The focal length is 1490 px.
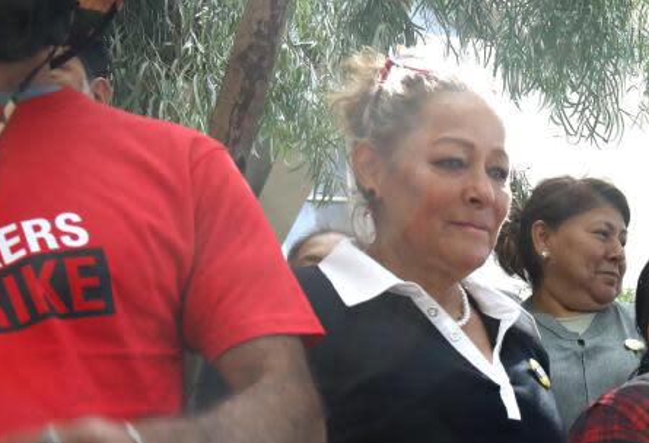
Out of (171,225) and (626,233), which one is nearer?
(171,225)

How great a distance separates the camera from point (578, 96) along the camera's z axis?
6.55 metres

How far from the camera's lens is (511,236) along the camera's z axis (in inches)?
153

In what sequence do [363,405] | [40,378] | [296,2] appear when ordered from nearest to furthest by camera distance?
1. [40,378]
2. [363,405]
3. [296,2]

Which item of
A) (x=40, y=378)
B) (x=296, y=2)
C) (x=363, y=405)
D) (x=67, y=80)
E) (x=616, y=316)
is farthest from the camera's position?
(x=296, y=2)

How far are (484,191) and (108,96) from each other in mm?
935

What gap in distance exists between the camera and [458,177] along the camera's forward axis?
245 cm

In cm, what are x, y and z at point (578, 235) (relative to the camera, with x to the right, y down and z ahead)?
(61, 3, 359)

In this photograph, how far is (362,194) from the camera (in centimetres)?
258

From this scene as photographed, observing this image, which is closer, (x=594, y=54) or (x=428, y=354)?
(x=428, y=354)

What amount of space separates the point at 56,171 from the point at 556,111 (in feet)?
16.7

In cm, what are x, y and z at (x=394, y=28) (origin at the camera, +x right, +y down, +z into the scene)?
(28, -77, 597)

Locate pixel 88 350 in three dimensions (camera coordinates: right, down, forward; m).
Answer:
(-0.25, 0.14, 1.57)

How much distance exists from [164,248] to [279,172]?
440 inches

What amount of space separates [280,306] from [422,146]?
2.91 ft

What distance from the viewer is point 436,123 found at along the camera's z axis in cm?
249

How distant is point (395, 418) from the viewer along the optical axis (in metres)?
2.17

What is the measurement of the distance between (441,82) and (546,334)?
1.07 metres

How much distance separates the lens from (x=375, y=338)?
226 cm

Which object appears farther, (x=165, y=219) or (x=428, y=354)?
(x=428, y=354)

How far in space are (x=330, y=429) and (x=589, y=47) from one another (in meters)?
4.32

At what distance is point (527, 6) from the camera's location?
6046mm

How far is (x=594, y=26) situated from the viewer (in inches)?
243
